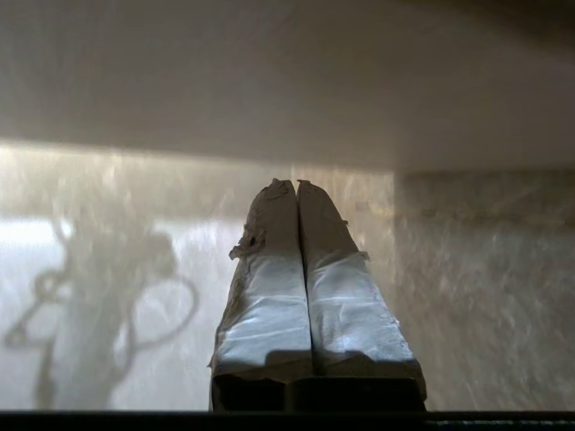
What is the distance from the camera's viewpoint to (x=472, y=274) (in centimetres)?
34.0

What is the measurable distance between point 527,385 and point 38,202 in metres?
0.508

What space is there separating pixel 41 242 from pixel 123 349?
0.170 metres

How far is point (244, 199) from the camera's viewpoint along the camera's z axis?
1.871ft

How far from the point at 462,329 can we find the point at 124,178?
410 mm

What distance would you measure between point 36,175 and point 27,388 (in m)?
0.249

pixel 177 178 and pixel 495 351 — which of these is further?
pixel 177 178

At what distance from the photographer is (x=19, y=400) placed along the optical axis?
0.425m

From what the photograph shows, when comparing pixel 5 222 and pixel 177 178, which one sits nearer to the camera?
pixel 5 222

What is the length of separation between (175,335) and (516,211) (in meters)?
0.426

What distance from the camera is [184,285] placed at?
52.4 cm

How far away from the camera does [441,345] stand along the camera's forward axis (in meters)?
0.368

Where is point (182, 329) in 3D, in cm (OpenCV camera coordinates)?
(-14.7, 15.8, 52.5)

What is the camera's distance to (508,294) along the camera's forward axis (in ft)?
1.031

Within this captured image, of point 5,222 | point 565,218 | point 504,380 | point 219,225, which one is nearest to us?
point 565,218

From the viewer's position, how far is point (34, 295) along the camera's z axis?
16.89 inches

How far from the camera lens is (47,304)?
1.433 ft

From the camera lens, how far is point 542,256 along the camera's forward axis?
293 millimetres

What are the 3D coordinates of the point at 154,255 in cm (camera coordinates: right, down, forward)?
(-17.7, 5.4, 50.1)

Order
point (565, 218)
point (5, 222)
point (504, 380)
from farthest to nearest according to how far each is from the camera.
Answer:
point (5, 222) → point (504, 380) → point (565, 218)

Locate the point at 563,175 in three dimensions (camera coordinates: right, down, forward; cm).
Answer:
(19.1, -2.8, 28.1)

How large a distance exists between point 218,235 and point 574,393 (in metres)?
0.413

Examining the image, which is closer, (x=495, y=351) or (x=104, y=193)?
(x=495, y=351)
